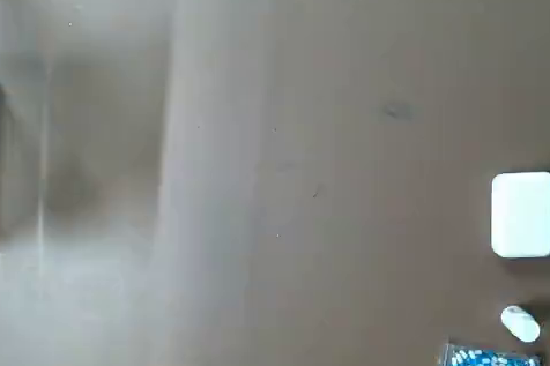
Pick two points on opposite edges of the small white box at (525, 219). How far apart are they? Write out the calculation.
Real span ≈ 10.7 cm
Endpoints: (525, 172), (525, 256)
Apparent span = 256 - 172 = 84 px
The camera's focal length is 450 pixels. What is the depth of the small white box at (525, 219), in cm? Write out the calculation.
Distance = focal length · real span / apparent span = 450 · 10.7 / 84 = 57.3 cm
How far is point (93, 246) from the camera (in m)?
0.62
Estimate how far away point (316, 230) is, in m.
0.61
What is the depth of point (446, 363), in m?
0.62
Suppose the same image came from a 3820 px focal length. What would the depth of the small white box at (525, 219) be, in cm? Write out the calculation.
Distance = focal length · real span / apparent span = 3820 · 10.7 / 84 = 486.6 cm
